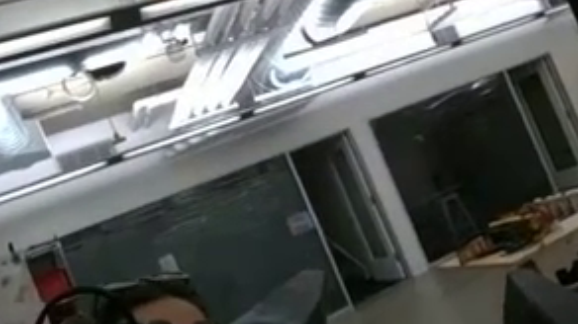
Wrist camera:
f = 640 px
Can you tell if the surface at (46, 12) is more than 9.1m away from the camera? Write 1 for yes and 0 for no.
0

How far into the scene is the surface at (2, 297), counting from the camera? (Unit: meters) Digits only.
3.42

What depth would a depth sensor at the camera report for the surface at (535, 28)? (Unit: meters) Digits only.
5.41

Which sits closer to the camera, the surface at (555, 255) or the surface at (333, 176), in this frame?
surface at (555, 255)

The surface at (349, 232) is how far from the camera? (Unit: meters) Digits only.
5.72

